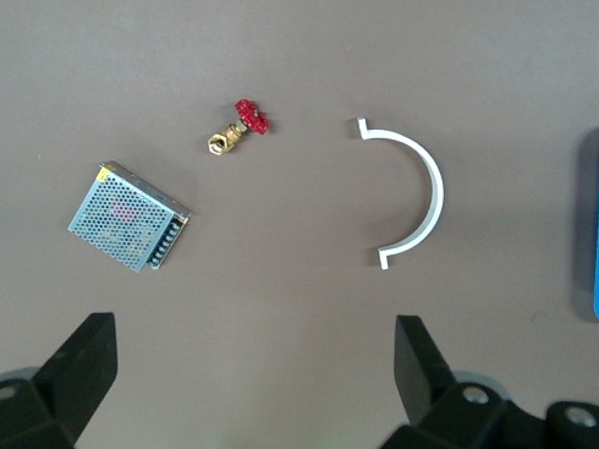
To center the gripper on the red-handled brass valve, go left or right?
The answer is left.
For alignment with the red-handled brass valve, how much vertical motion in the tool frame does the gripper need (mm)?
Looks like 76mm up.
In the approach direction, what's the distance between the fingertips and the red-handled brass valve (mm)?
Around 420mm to go.
